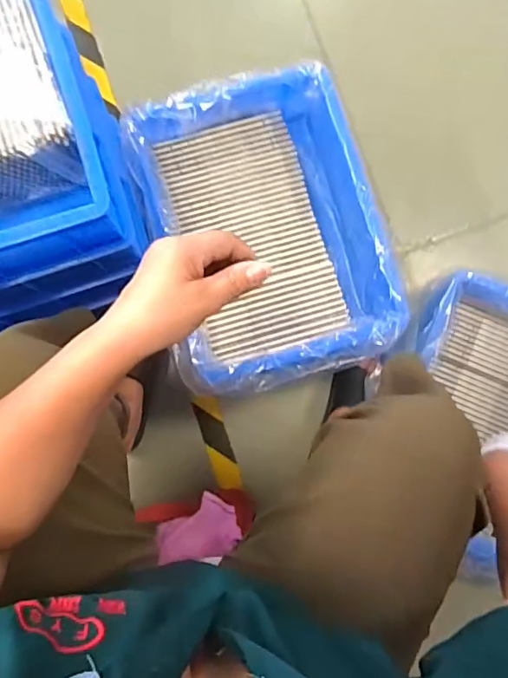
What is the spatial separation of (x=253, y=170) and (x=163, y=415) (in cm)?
44.4

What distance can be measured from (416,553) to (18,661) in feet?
0.932

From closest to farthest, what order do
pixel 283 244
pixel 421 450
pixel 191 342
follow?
1. pixel 421 450
2. pixel 191 342
3. pixel 283 244

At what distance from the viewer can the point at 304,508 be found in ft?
1.433

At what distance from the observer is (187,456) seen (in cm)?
90.8

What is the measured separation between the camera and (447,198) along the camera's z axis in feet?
2.927

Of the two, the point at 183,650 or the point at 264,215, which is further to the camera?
the point at 264,215

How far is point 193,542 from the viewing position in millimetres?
609

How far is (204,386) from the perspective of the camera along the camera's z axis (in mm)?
670

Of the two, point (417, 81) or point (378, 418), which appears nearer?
point (378, 418)

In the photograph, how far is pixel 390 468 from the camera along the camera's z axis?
40.3 centimetres

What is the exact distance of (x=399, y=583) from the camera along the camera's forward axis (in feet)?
1.253

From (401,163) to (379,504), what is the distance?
69.6 centimetres

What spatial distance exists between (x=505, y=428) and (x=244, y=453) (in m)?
0.445

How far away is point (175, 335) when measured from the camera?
14.31 inches

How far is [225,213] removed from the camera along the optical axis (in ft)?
2.454

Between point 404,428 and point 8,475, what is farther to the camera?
point 404,428

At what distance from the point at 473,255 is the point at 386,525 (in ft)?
2.129

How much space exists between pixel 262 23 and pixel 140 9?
0.759 ft

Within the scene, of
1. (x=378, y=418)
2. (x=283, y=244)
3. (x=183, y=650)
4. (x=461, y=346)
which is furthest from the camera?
(x=461, y=346)

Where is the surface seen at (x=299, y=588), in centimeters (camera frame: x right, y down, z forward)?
(3.8, 20.7, 40.8)

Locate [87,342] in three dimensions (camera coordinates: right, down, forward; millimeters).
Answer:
(-119, 3, 353)

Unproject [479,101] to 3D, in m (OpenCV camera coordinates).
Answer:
(0.392, -0.411, 0.854)
